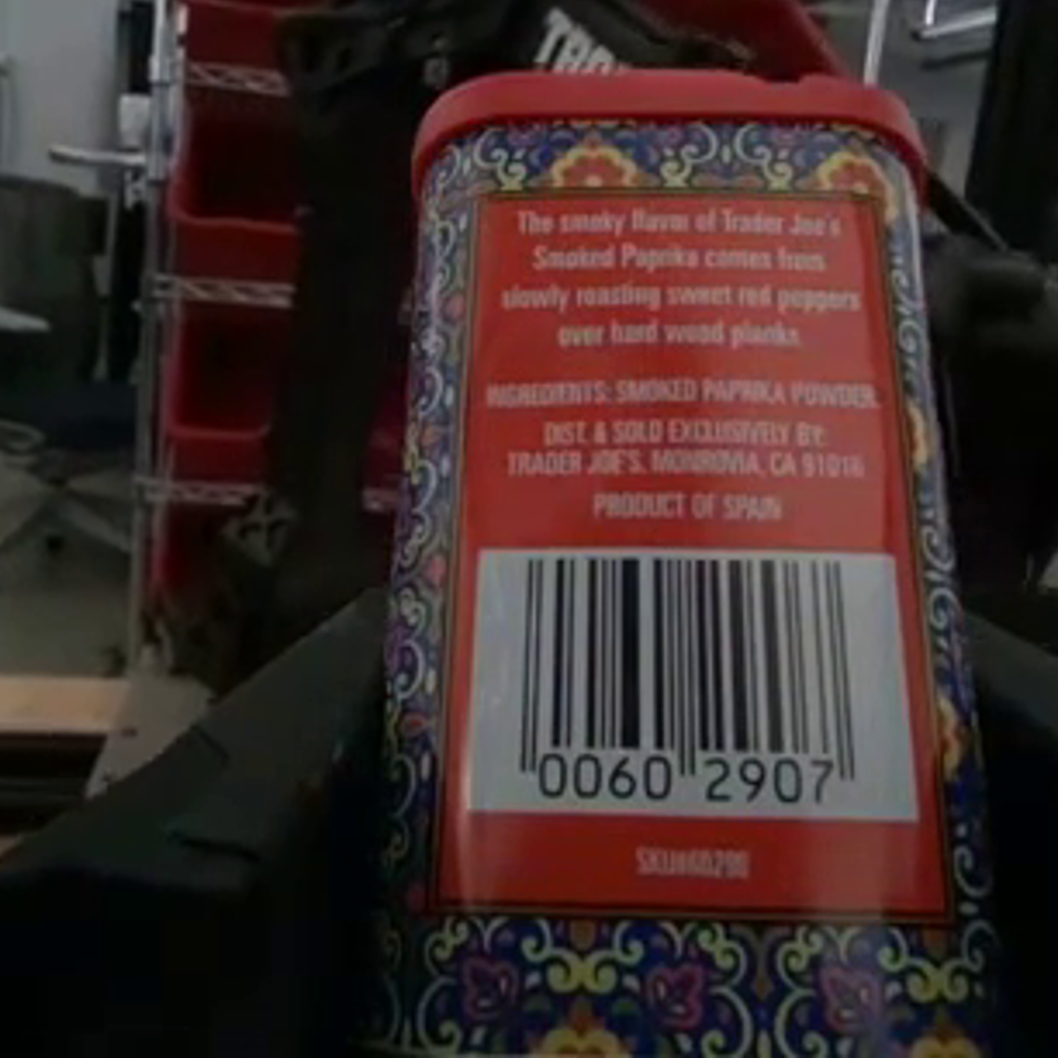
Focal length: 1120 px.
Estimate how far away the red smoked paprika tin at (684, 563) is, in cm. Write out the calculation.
Physical size ≈ 4.2 cm
Edges: (395, 563), (952, 563)
Apparent size = 952 - 395 = 557 px
Distance = focal length × physical size / apparent size = 1120 × 4.2 / 557 = 8.4 cm
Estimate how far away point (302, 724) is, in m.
0.08
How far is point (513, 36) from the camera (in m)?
0.41
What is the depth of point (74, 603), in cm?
272.7
